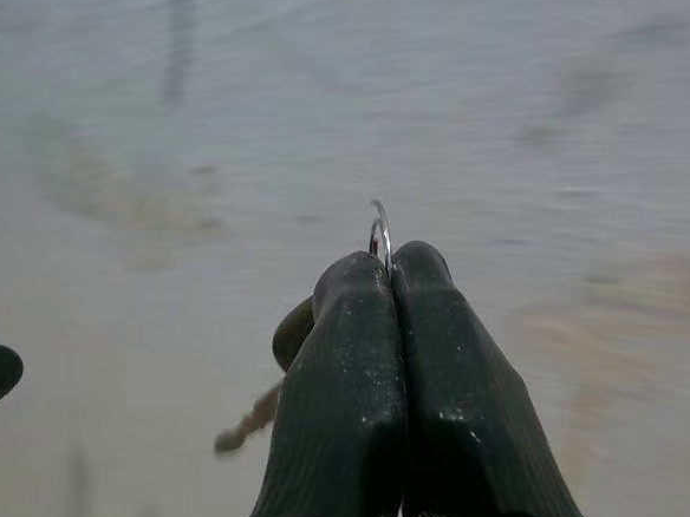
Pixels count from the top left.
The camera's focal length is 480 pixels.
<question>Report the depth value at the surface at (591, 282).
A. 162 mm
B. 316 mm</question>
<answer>A</answer>
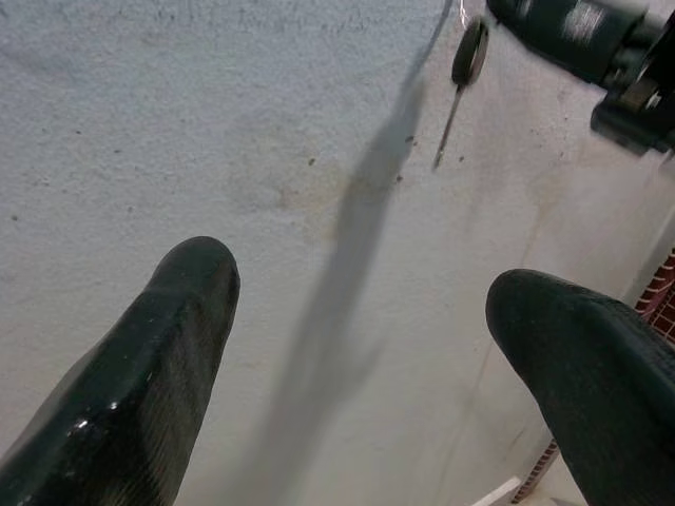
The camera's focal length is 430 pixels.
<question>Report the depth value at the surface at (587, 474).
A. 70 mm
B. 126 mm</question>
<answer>A</answer>
